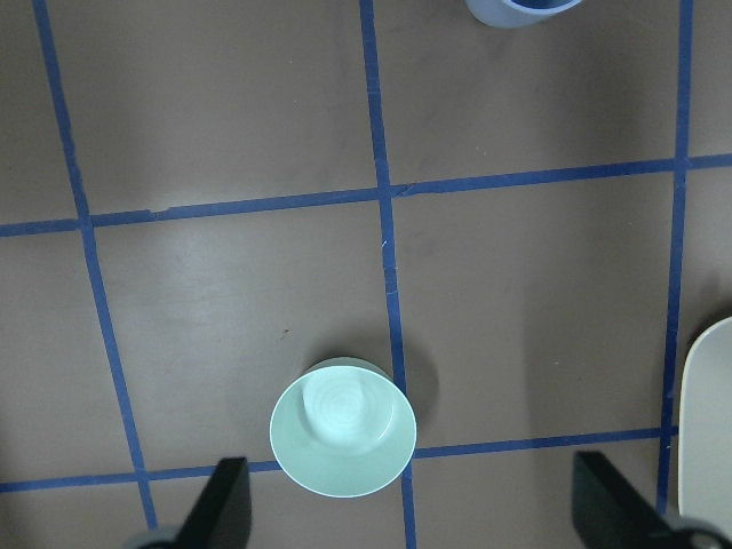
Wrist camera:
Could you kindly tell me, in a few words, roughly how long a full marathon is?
About 42 kilometres
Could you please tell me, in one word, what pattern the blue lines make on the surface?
Grid
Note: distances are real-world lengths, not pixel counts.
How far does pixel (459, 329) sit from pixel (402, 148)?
16.0cm.
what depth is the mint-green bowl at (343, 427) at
47.7cm.
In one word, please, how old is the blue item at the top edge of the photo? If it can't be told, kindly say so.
Unknowable
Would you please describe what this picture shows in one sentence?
A brownish-grey surface marked with a grid of blue lines holds a pale mint-green bowl, with part of a blue container at the top, part of a whitish dish at the right and dark gripper fingers at the bottom.
